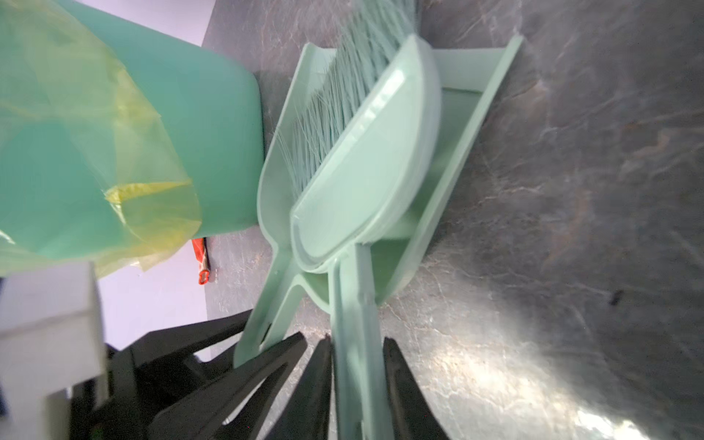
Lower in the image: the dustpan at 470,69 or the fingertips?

The fingertips

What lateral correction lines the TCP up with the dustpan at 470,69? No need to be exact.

5 cm to the right

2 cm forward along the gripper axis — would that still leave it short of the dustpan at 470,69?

Yes

